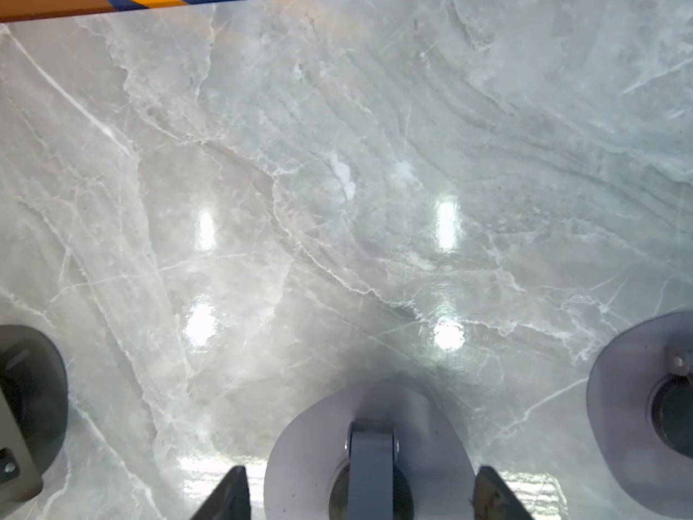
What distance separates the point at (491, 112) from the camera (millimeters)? 191
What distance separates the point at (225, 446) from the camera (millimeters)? 192
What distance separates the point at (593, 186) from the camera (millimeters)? 179
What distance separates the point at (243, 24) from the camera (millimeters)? 218
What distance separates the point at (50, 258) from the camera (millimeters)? 220
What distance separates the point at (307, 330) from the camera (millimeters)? 193
